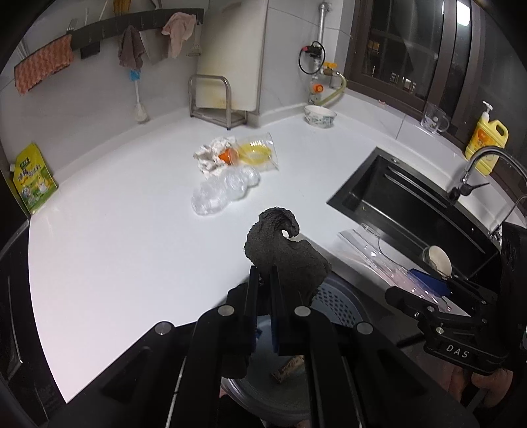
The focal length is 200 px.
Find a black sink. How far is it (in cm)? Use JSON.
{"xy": [412, 204], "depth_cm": 56.0}
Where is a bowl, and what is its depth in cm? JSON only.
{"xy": [320, 116], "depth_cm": 58.8}
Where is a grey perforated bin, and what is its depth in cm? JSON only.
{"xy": [339, 305], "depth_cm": 35.2}
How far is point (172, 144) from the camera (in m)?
0.49
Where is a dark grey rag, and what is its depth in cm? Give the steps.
Location: (285, 254)
Endpoints: (257, 221), (313, 297)
Span in pixels = √((313 - 257)² + (297 - 221)²) = 94 px
True span ≈ 6.2 cm
Distance = focal length × true span / span in pixels = 200 × 6.2 / 94 = 13.2 cm
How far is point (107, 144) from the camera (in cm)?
45.3
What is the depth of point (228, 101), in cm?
49.5
